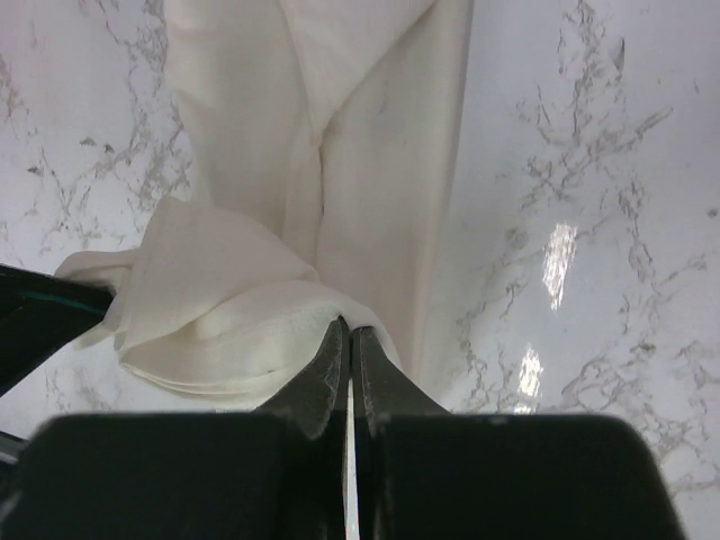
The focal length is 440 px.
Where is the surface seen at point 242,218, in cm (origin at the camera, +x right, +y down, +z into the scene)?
(-5.5, -2.5, 21.1)

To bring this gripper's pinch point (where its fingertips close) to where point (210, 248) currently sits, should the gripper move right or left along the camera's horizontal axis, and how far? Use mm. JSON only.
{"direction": "left", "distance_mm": 66}

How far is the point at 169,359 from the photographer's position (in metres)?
0.198

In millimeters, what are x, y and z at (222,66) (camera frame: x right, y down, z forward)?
(-86, -129, 275)

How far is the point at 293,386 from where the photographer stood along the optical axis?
91mm

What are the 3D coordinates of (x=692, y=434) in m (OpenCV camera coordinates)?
(0.197, 0.096, 0.256)

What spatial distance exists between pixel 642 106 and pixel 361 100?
151 millimetres

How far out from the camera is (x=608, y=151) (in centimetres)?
23.4

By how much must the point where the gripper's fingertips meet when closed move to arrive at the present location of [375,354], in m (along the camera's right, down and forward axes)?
(0.006, 0.000, -0.038)

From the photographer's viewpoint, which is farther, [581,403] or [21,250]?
[21,250]

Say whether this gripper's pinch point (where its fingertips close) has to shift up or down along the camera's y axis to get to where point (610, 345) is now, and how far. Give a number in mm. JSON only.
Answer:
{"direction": "down", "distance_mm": 23}

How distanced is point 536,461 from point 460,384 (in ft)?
0.897

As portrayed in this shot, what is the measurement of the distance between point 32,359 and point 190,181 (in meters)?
0.170

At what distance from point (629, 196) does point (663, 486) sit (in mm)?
246

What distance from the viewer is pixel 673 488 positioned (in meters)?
0.267

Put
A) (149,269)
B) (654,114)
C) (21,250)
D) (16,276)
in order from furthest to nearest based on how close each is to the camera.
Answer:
1. (21,250)
2. (654,114)
3. (149,269)
4. (16,276)

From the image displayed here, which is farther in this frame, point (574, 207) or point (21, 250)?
point (21, 250)

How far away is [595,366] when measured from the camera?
26.3 centimetres

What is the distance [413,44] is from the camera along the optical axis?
25.0cm

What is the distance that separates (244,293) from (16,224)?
0.315 metres

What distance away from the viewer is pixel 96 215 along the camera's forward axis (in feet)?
1.152

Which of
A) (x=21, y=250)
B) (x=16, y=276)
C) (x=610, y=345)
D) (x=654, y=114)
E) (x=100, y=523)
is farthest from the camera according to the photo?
(x=21, y=250)

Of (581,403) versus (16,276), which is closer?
(16,276)

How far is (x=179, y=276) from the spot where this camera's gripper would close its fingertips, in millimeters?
94

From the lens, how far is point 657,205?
23.3 cm

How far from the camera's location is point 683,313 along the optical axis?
0.793 feet

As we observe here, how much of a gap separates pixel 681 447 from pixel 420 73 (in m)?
0.269
